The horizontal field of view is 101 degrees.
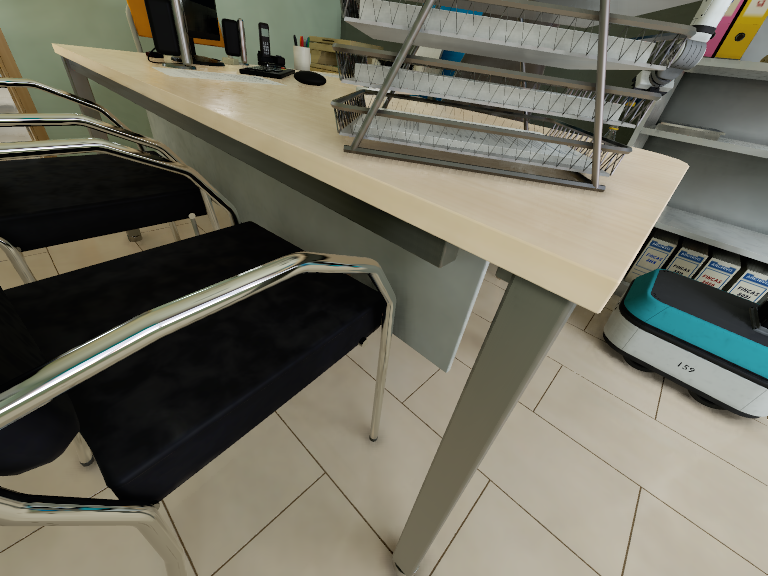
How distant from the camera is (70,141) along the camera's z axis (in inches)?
19.52

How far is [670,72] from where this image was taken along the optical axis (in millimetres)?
1013

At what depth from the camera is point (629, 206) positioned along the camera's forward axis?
0.332 meters

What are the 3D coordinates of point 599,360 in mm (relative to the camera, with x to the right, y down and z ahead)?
(835, 281, 1234)

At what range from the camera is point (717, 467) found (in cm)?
92.4

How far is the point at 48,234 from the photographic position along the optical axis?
2.331ft

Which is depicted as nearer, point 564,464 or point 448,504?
point 448,504

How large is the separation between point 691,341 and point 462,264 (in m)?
1.083

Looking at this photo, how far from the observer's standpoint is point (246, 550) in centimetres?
64.1

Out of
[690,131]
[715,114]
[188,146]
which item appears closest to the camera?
[188,146]

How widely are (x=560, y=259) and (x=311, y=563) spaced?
0.758 metres

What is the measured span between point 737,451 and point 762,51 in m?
1.605

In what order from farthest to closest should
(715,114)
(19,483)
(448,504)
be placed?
(715,114) > (19,483) > (448,504)

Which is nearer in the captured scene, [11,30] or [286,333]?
[286,333]

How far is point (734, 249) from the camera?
130.9cm

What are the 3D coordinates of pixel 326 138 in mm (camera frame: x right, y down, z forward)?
(-75, -194, 414)

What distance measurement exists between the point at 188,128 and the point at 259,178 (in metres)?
0.238

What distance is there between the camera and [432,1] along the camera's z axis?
285 mm

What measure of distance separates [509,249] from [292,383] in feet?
1.176

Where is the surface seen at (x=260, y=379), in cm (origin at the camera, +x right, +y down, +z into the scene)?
(-16.0, 11.9, 41.3)

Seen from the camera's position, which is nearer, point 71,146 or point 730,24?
point 71,146

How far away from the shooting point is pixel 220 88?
0.684m

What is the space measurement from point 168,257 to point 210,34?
115.9 cm
